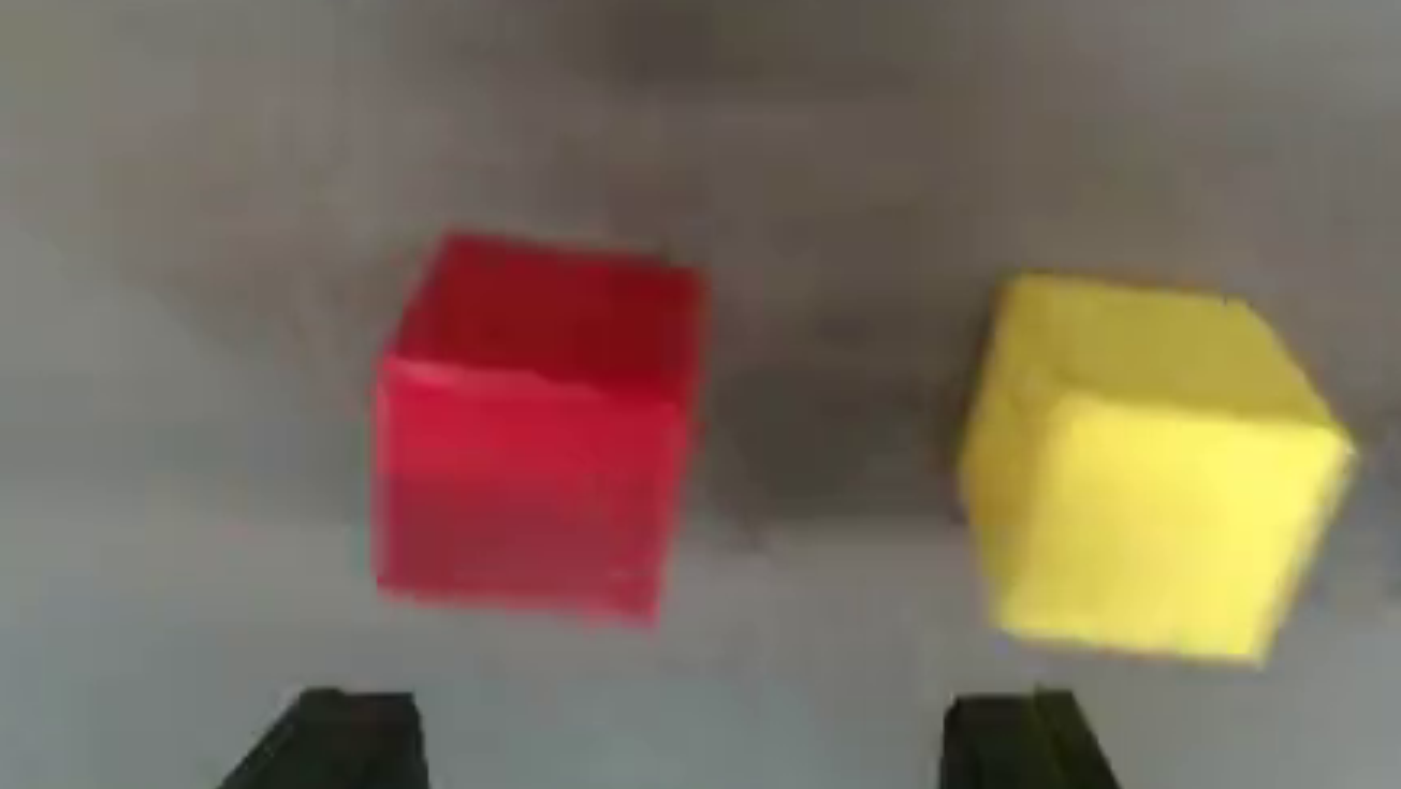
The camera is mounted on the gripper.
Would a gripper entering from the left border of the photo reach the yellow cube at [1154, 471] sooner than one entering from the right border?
no

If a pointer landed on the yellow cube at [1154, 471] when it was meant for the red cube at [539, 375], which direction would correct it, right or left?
left

